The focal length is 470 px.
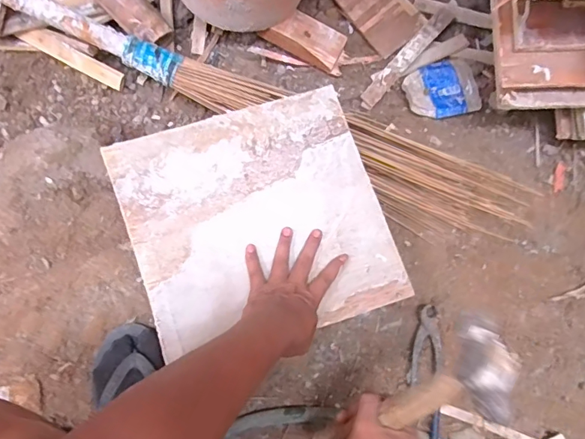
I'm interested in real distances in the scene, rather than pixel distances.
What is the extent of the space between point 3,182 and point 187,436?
0.575 m

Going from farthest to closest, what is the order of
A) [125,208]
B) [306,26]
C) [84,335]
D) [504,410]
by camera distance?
[306,26], [84,335], [125,208], [504,410]

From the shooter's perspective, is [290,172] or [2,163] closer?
[290,172]

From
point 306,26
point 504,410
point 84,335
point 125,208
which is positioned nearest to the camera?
point 504,410

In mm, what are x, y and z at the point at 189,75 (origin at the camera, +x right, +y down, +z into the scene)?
(-156, -215, 705)

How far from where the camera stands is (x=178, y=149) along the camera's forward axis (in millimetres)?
619

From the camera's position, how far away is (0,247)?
0.706 m

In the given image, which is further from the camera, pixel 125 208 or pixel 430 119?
pixel 430 119

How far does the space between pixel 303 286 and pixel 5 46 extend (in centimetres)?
67.2

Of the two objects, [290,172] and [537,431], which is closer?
[290,172]

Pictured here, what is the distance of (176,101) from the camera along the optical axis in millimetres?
784

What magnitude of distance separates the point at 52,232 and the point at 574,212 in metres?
0.808

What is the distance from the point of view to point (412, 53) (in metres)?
0.792

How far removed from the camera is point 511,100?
66.8cm

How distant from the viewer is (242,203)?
0.611 metres

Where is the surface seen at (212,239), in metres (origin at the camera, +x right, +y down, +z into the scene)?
(-0.103, 0.025, 0.596)

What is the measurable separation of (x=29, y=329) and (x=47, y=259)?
108mm

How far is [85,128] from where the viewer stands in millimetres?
750

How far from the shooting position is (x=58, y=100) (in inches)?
30.37

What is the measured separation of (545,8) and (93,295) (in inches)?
28.97

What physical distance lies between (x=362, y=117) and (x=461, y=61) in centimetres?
19.0

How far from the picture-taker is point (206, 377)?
35.1cm

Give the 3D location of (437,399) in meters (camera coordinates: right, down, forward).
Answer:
(0.140, 0.175, 0.459)
